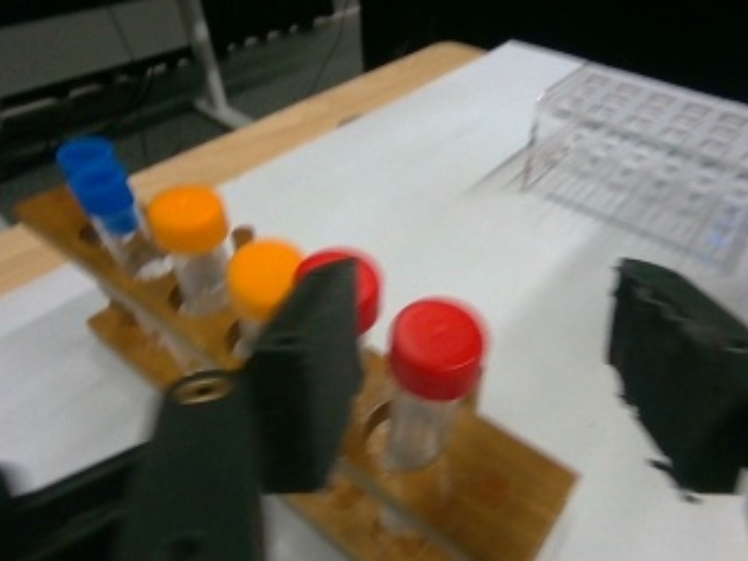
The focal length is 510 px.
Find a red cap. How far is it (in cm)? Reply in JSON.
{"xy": [438, 333], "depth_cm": 10.8}
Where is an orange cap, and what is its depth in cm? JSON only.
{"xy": [185, 216], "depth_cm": 14.4}
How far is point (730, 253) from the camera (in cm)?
32.8
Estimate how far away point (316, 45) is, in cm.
229.7
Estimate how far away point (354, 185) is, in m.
0.38
